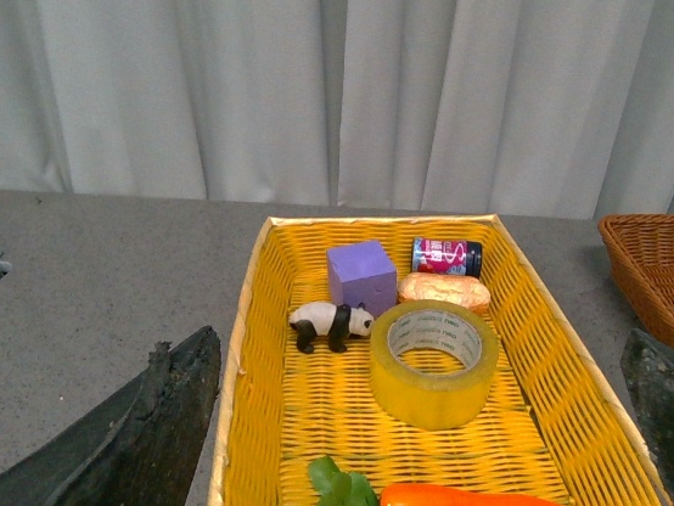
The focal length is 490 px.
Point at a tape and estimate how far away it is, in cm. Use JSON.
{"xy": [428, 400], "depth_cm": 38.2}
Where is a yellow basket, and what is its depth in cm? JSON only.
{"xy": [552, 436], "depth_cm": 39.3}
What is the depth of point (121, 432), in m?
0.07
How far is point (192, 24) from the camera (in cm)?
61.2
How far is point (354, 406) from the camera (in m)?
0.42
